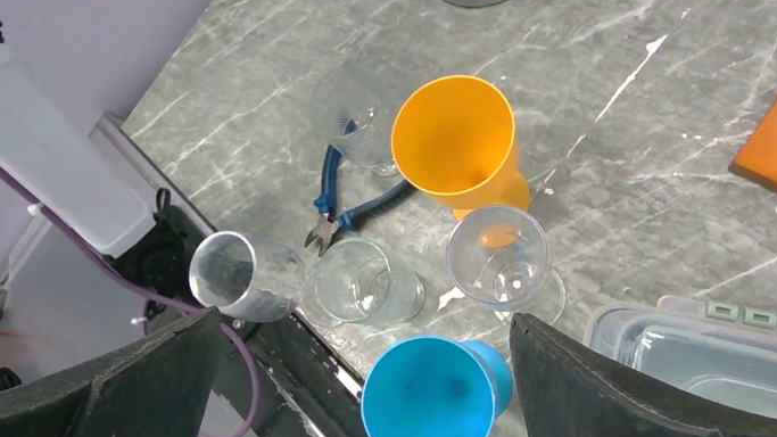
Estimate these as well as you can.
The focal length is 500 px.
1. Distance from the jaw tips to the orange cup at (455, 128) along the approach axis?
0.240 metres
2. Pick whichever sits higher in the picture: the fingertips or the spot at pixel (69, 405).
The fingertips
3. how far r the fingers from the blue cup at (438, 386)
0.270 metres
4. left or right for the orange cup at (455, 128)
Right
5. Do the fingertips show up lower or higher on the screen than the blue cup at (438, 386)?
Higher
